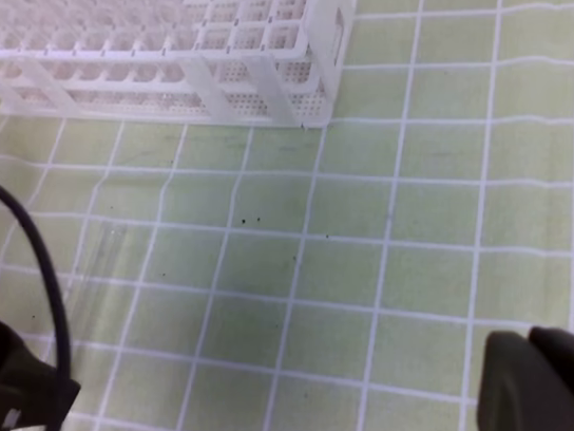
(1) How far into the scene is the point at (177, 187), counting from the camera, in m? Return JSON.
Solution: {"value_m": 0.403}
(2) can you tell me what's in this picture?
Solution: a white plastic rack sits on a pale green cloth with a white grid pattern, with a clear tube lying on the left and dark gripper parts at the bottom corners.
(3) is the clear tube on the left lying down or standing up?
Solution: it's lying down flat on the cloth.
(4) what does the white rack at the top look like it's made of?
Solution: it looks like it's made of white plastic.
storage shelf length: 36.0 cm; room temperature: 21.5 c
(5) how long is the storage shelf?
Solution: the storage shelf is 36.0 cm long.
